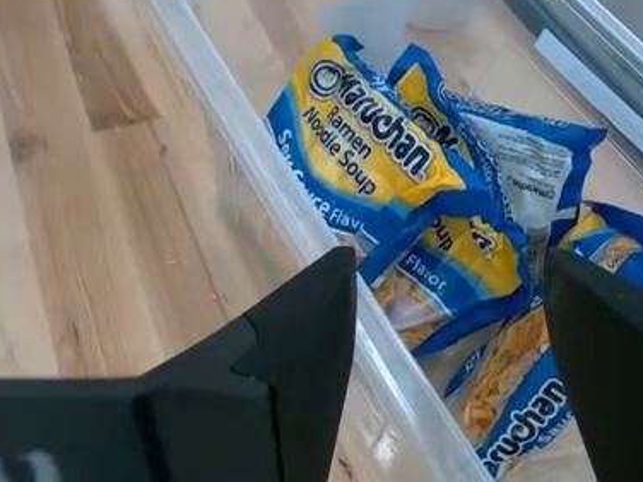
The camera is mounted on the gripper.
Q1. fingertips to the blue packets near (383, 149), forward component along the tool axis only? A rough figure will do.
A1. 6 in forward.

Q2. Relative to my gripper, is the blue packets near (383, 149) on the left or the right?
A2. Left.

